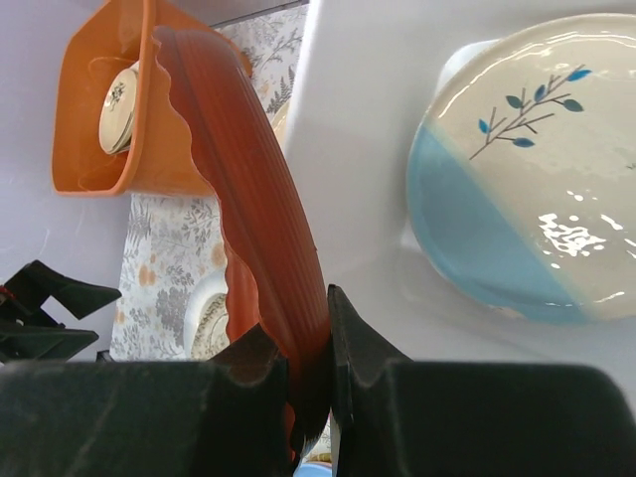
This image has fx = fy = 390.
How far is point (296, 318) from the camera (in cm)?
9.5
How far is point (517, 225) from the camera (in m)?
0.28
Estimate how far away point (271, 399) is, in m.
0.06
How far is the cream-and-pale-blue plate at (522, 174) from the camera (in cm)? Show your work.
Physical size ≈ 20.3 cm
Opposite edges: (521, 32), (521, 316)
Size in the image = 316 − 32 = 284 px
Depth = focal length × physical size ÷ size in the image = 390 × 20.3 ÷ 284 = 27.9 cm
